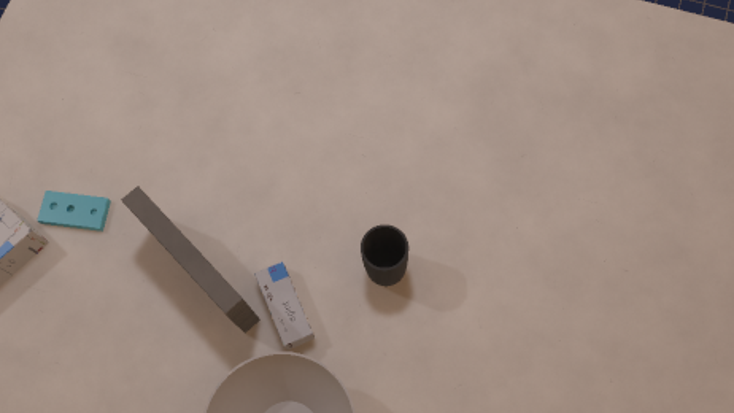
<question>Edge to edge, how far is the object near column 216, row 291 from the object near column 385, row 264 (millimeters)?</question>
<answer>~106 millimeters</answer>
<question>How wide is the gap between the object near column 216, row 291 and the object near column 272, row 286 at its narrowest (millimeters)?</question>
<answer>~12 millimeters</answer>
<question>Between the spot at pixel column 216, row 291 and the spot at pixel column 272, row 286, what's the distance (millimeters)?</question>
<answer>~72 millimeters</answer>
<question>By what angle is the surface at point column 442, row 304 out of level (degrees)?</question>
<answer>~0°</answer>
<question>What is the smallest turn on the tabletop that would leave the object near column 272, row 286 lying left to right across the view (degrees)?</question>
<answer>~67°</answer>
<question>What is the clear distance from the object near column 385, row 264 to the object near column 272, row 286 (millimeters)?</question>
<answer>~67 millimeters</answer>
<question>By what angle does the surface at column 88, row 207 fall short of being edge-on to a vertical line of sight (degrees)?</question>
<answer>~88°</answer>
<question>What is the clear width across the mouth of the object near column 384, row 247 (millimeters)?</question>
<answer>~38 millimeters</answer>
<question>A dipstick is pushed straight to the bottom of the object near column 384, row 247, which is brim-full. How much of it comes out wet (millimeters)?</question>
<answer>~54 millimeters</answer>
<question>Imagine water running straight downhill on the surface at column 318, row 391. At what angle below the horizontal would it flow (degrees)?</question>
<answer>~54°</answer>
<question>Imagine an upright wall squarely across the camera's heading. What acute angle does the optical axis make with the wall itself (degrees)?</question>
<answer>~21°</answer>
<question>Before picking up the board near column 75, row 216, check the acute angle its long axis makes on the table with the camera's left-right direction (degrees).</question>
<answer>~8°</answer>
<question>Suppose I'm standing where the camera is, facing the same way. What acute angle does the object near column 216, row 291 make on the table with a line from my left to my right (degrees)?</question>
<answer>~47°</answer>
